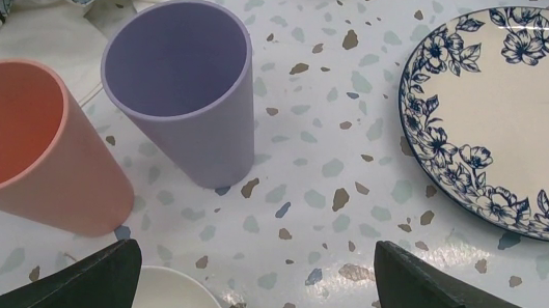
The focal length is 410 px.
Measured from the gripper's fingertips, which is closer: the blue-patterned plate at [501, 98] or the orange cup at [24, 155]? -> orange cup
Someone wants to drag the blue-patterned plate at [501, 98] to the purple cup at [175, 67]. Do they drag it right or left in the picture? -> left
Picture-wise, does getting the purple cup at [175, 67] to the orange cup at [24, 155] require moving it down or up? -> down
